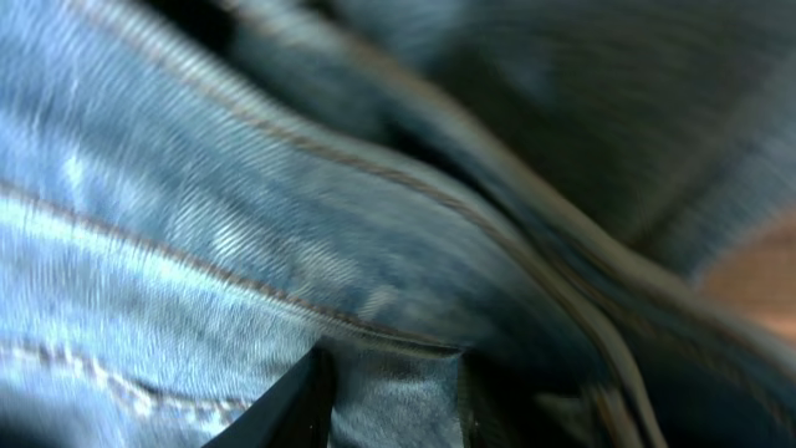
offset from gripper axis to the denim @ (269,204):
left 0.026 meters; up 0.040 meters
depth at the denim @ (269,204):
0.084 meters
